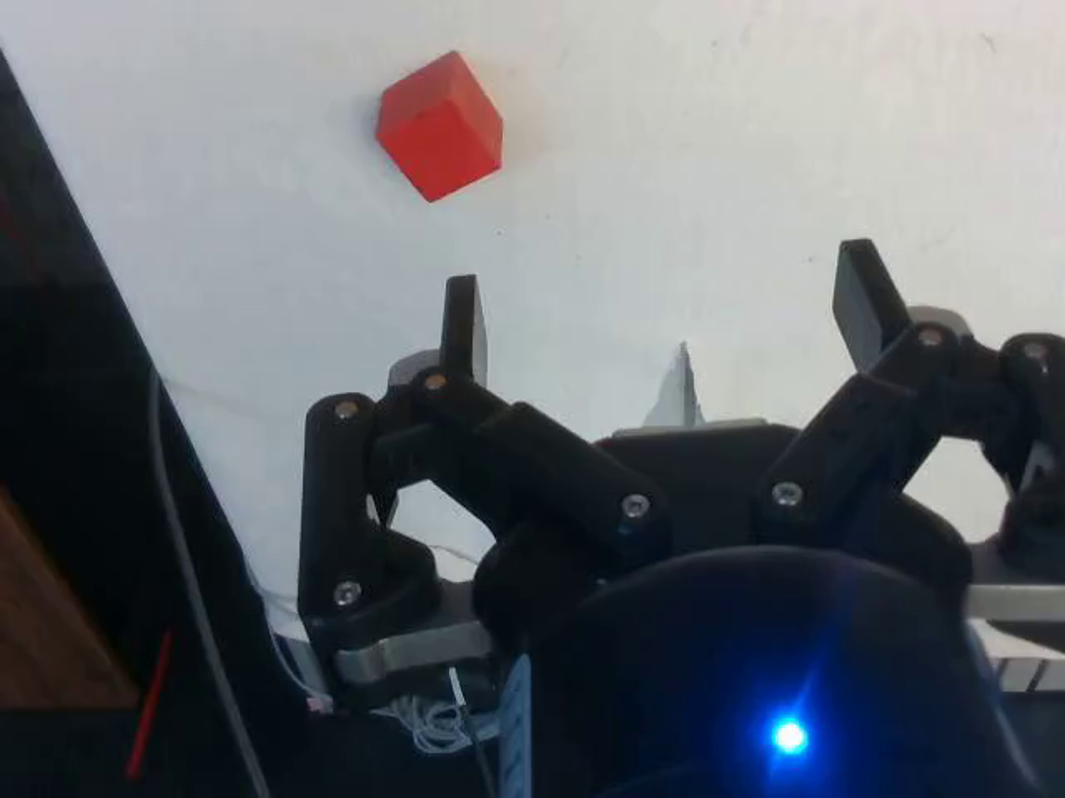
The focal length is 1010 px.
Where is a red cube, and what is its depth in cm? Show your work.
Position in the image: (438, 125)
Edge pixels: (408, 75), (469, 182)
Apparent size = √((469 − 408)² + (182 − 75)²) = 123 px
Real size ≈ 6.8 cm
Distance = focal length × real size / apparent size = 1010 × 6.8 / 123 = 55.8 cm
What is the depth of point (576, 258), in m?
0.66
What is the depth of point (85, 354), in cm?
172.3
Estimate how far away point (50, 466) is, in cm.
188.4
